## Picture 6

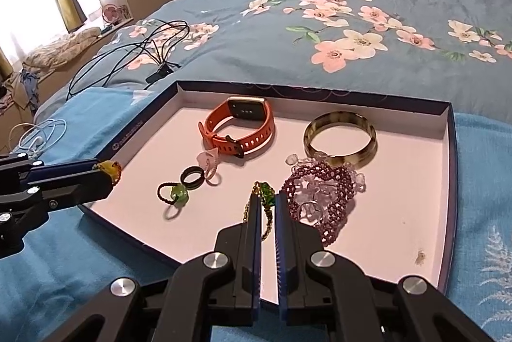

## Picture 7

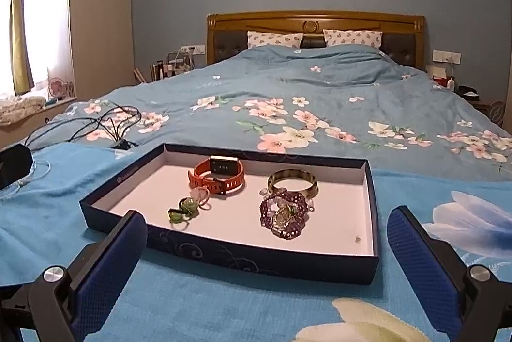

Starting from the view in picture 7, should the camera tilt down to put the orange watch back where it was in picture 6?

Yes

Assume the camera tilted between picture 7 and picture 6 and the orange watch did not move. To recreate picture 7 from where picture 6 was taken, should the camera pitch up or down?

Up

